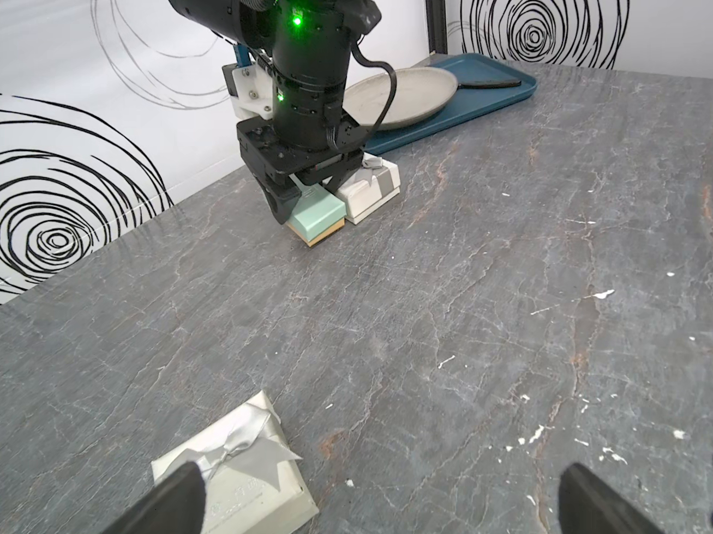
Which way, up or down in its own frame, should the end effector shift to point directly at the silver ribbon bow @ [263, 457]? Down
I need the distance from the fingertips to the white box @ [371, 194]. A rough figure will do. 13 inches
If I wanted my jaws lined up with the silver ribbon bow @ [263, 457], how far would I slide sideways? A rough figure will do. 3 inches left
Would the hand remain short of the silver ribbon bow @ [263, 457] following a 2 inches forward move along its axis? Yes
